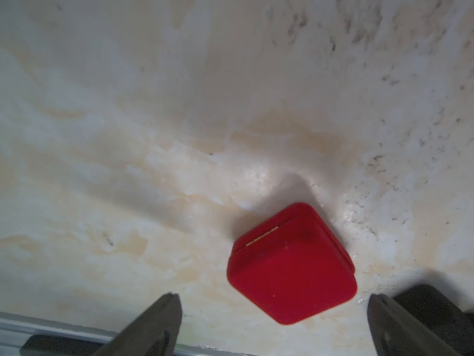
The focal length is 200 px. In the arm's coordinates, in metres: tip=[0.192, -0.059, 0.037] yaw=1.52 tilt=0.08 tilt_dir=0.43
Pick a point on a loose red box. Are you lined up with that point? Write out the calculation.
Loose red box: pixel (291, 265)
Going straight down, the gripper lands at: (267, 280)
Offset right in the image ≈ 0.011 m
Offset up in the image ≈ 0.011 m
Image right, in the arm's axes = (cos(yaw), sin(yaw)) = (cos(1.52), sin(1.52)) = (0.051, 0.999)
Image up, in the arm's axes = (-sin(yaw), cos(yaw)) = (-0.999, 0.051)
Move = offset right × image right + offset up × image up = 0.011 × (0.051, 0.999) + 0.011 × (-0.999, 0.051) = (-0.010, 0.012) m
New position = tip + move = (0.192, -0.059) + (-0.010, 0.012) = (0.182, -0.047) m
Length of the move = √((-0.010)² + 0.012²) = 0.016 m
Lined up (within 0.02 m)? 0.016 < 0.02, so yes
